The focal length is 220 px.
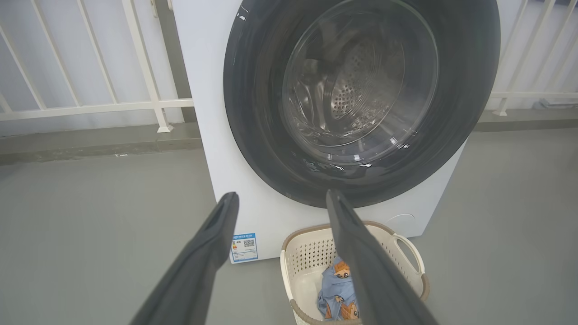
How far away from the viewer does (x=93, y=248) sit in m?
0.629

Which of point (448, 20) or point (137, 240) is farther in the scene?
point (137, 240)

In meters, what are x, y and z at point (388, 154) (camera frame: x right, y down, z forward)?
(0.213, -0.007, 0.474)

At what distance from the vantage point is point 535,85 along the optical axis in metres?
1.360

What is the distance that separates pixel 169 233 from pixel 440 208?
36.34 inches

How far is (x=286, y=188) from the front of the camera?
44.1cm

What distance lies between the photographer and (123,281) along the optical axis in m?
0.551

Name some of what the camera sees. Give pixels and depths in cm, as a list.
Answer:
- white railing (90, 106): 101.6 cm
- basket (307, 257): 56.7 cm
- door (253, 113): 36.5 cm

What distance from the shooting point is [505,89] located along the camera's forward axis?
1354 mm

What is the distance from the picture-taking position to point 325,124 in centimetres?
47.4

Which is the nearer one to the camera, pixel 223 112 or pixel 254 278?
pixel 223 112

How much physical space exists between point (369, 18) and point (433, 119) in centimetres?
22.7

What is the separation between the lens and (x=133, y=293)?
0.527 meters

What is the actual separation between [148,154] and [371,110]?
1.074 meters

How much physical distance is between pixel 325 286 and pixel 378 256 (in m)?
0.514

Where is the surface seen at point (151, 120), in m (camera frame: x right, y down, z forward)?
(-0.729, -0.202, 1.179)

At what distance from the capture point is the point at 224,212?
91mm

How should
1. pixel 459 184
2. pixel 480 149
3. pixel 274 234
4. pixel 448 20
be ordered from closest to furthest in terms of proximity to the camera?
pixel 448 20, pixel 274 234, pixel 459 184, pixel 480 149
